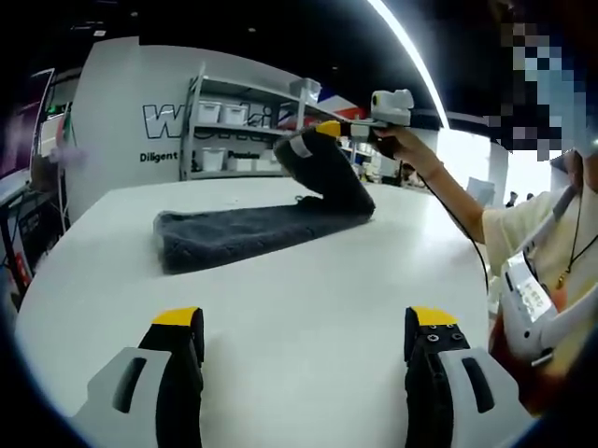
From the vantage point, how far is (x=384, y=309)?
16.5cm

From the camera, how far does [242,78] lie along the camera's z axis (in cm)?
230.1

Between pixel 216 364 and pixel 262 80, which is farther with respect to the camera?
pixel 262 80

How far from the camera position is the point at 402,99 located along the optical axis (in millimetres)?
274

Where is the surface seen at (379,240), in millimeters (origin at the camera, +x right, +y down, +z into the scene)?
(142, 30, 344)

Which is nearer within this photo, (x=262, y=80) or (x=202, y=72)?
(x=202, y=72)

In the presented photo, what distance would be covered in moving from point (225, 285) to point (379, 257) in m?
0.213

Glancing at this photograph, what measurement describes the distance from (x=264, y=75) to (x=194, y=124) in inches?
68.61

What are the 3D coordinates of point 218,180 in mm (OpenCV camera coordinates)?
(-453, -232, 981)

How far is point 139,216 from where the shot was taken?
0.339 m

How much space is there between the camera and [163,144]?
190.0 cm

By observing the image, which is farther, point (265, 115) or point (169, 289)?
point (265, 115)

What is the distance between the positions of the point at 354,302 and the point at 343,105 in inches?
194.54

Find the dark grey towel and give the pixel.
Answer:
(248, 233)

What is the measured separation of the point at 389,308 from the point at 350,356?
0.072 metres

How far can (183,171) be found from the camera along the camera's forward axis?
2.136m

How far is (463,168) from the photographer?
4.020 m

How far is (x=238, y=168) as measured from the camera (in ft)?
7.529
